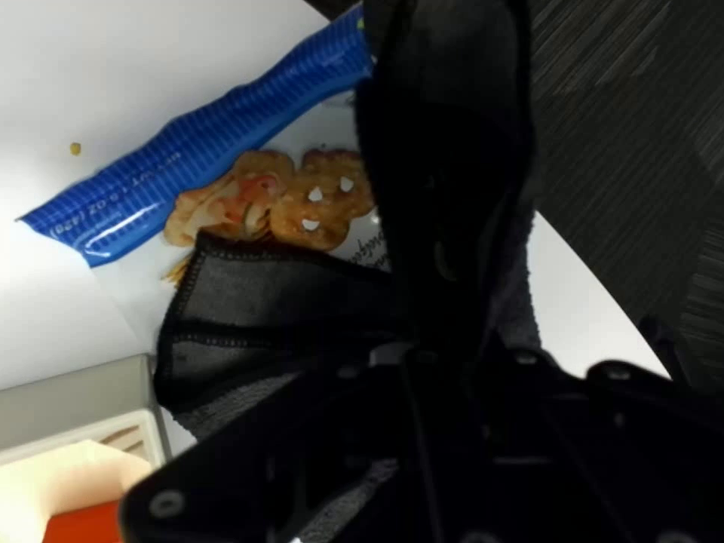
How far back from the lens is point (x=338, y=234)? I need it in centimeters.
around 22.3 cm

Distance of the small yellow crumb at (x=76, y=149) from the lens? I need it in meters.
around 0.203 m

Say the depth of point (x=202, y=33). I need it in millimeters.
around 214 mm

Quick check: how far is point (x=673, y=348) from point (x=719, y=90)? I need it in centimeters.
around 58.4 cm

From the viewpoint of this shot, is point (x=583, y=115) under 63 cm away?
no

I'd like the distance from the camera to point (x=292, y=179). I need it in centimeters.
around 22.0 cm

